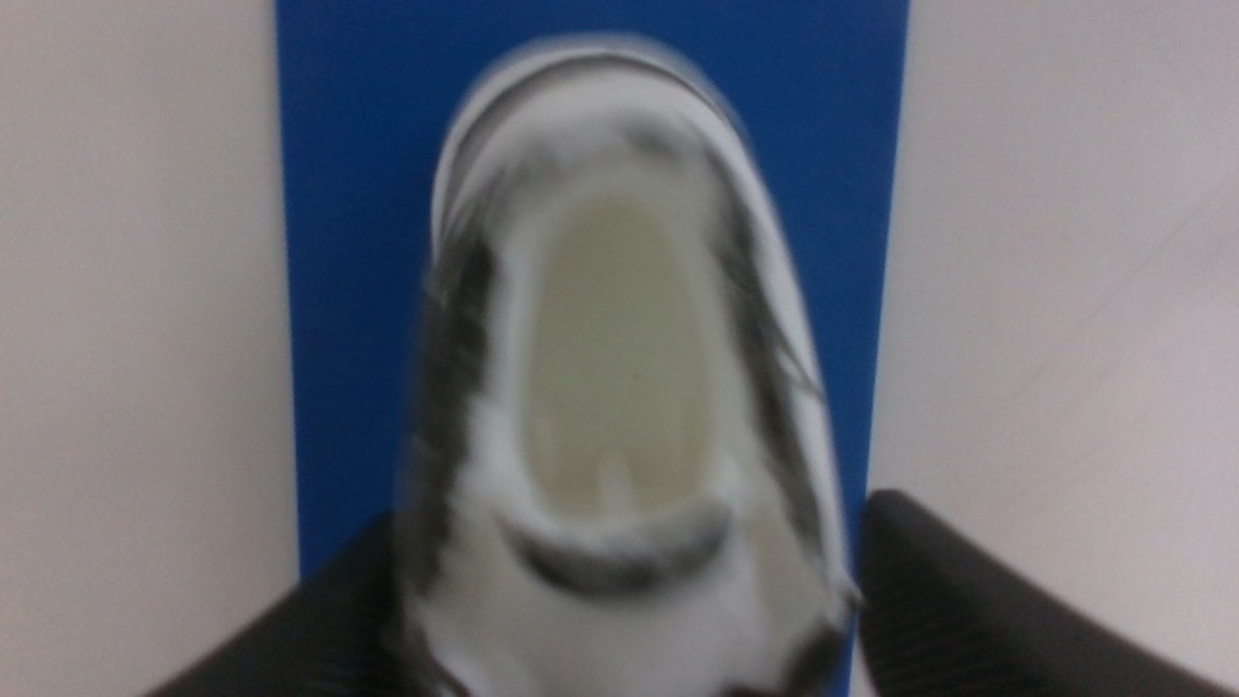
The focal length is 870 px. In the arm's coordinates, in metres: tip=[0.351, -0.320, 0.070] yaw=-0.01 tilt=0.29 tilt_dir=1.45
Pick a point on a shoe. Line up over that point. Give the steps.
Shoe: pixel (622, 548)
Going straight down, the gripper lands at: (656, 563)
Offset right in the image ≈ -0.005 m
Offset up in the image ≈ 0.010 m
Image right, in the arm's axes = (cos(yaw), sin(yaw)) = (cos(-0.01), sin(-0.01)) = (1.000, -0.010)
Image up, in the arm's axes = (-sin(yaw), cos(yaw)) = (0.010, 1.000)
Move = offset right × image right + offset up × image up = -0.005 × (1.000, -0.010) + 0.010 × (0.010, 1.000) = (-0.005, 0.010) m
New position = tip + move = (0.351, -0.320) + (-0.005, 0.010) = (0.346, -0.310) m
Length of the move = √((-0.005)² + 0.010²) = 0.011 m
Already lined up (within 0.02 m)? 0.011 < 0.02, so yes
